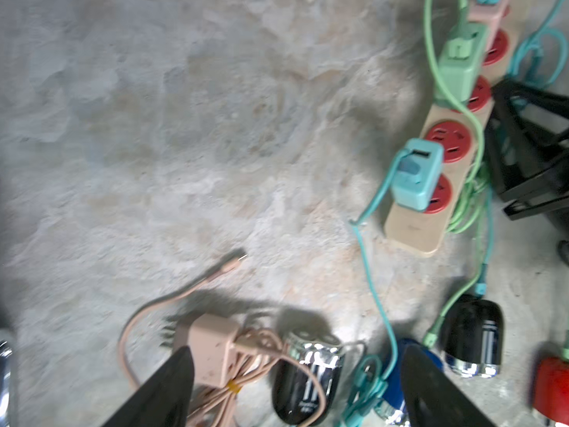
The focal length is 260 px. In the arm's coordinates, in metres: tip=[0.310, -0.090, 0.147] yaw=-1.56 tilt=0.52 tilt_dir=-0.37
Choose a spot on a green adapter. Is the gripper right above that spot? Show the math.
Green adapter: at (463, 52)
Going straight down, the gripper lands at: (265, 268)
Error right in the image ≈ 0.150 m
Error up in the image ≈ 0.162 m
Image right, in the arm's axes = (cos(yaw), sin(yaw)) = (cos(-1.56), sin(-1.56)) = (0.011, -1.000)
Image up, in the arm's axes = (-sin(yaw), cos(yaw)) = (1.000, 0.011)
Move = error right × image right + error up × image up = 0.150 × (0.011, -1.000) + 0.162 × (1.000, 0.011) = (0.164, -0.148) m
Target = tip + move = (0.310, -0.090) + (0.164, -0.148) = (0.474, -0.238) m
Length of the move = √(0.164² + (-0.148)²) = 0.221 m
Lined up (within 0.02 m)? 0.221 ≥ 0.02, so no
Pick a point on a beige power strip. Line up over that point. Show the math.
Beige power strip: at (414, 230)
Going straight down, the gripper lands at: (265, 268)
Error right in the image ≈ 0.125 m
Error up in the image ≈ 0.032 m
Image right, in the arm's axes = (cos(yaw), sin(yaw)) = (cos(-1.56), sin(-1.56)) = (0.011, -1.000)
Image up, in the arm's axes = (-sin(yaw), cos(yaw)) = (1.000, 0.011)
Move = error right × image right + error up × image up = 0.125 × (0.011, -1.000) + 0.032 × (1.000, 0.011) = (0.033, -0.125) m
Target = tip + move = (0.310, -0.090) + (0.033, -0.125) = (0.343, -0.215) m
Length of the move = √(0.033² + (-0.125)²) = 0.129 m
Already lined up (within 0.02 m)? 0.129 ≥ 0.02, so no
